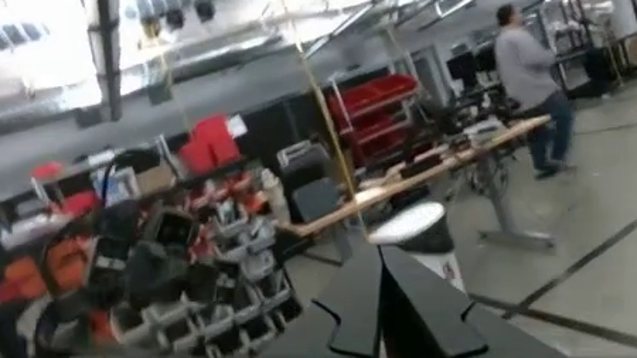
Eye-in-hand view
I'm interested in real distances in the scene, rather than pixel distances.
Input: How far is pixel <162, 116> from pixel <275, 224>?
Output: 2.3 m
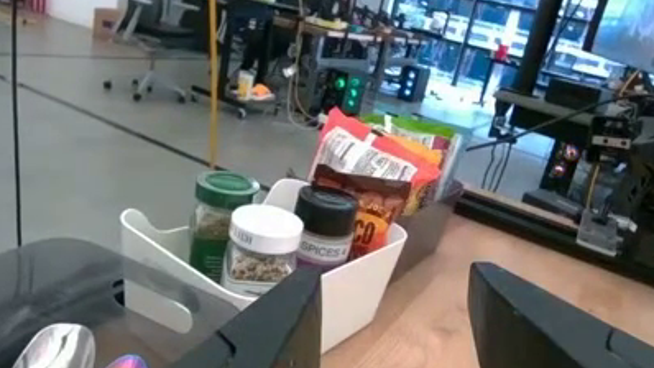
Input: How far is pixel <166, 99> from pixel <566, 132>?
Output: 4.0 m
